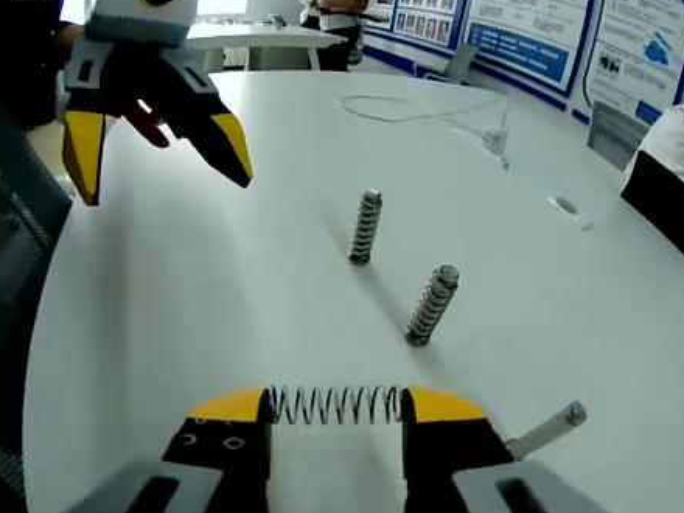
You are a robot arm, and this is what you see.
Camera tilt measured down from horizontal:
42°
